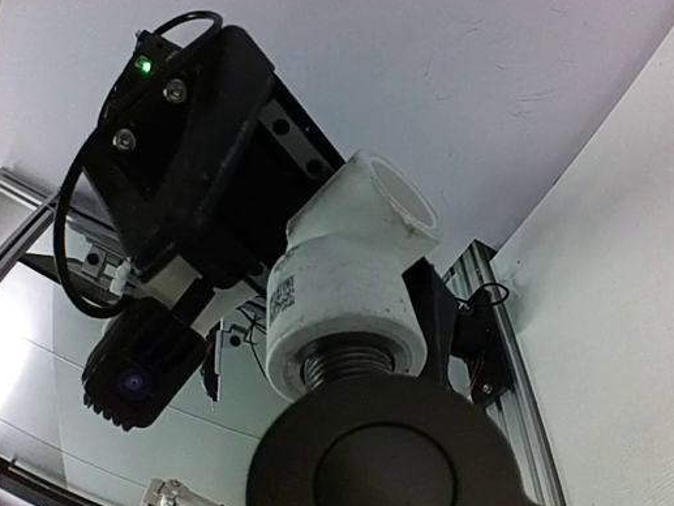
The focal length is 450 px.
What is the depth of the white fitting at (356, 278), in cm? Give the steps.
Physical size ≈ 3.2 cm
Opposite edges: (274, 268), (405, 285)
Size in the image = √((405 - 274)² + (285 - 268)²) = 132 px
Distance from the camera = focal length · physical size / size in the image = 450 · 3.2 / 132 = 10.9 cm
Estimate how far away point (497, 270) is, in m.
0.73
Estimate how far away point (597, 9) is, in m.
0.54
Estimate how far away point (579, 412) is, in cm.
44.8
